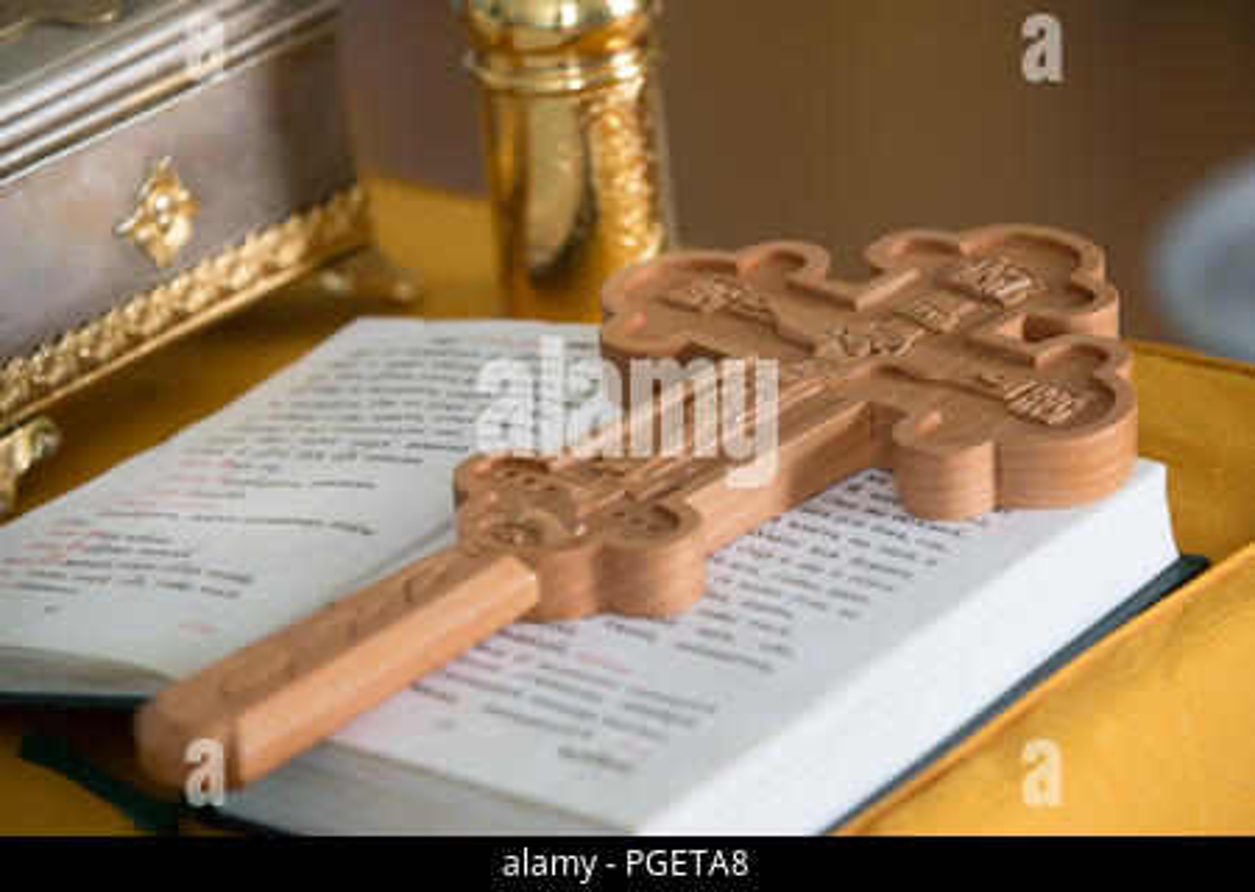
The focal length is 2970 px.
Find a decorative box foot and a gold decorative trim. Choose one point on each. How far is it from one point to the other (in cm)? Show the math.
Decorative box foot: pixel (372, 277), depth ≈ 91.3 cm
Gold decorative trim: pixel (160, 216), depth ≈ 83.7 cm
Offset in the image plane ≈ 5.5 cm
Depth offset = 91.3 − 83.7 = 7.6 cm
Distance = √(offset in the image plane² + depth offset²) = √(5.5² + 7.6²) = 9.4 cm
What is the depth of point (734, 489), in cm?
68.1
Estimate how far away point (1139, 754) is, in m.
0.662
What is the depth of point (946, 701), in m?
0.654
